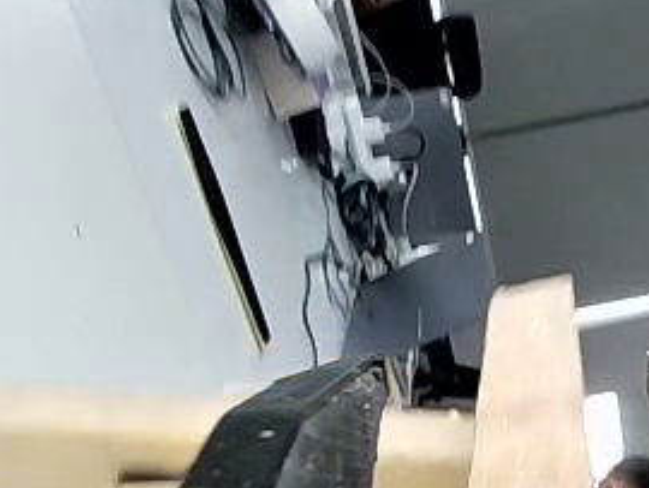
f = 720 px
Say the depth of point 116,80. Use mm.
555

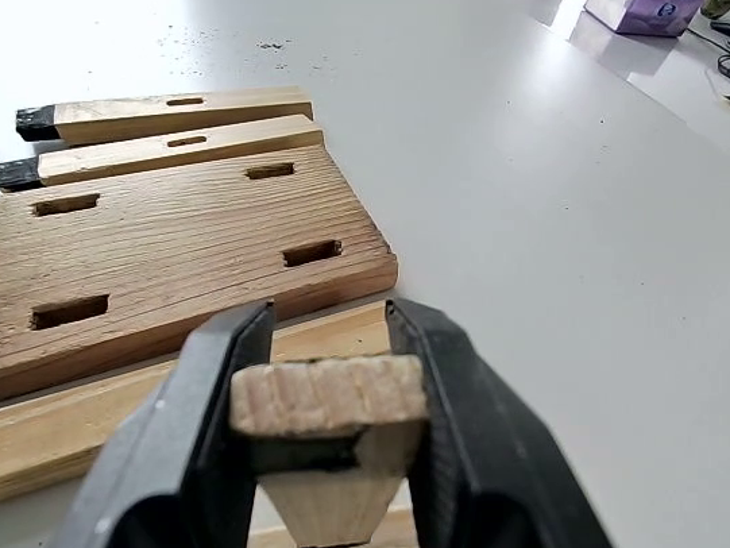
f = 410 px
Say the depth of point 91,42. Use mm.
430

